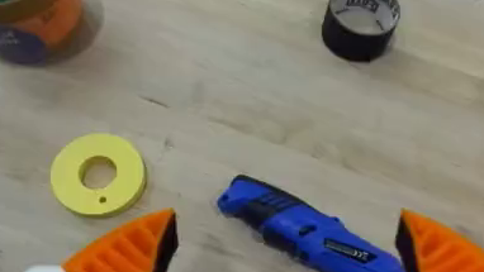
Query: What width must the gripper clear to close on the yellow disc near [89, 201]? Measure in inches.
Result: About 3.5 inches, judging by the image.
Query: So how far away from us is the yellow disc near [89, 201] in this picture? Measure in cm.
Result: It's about 44.8 centimetres away.
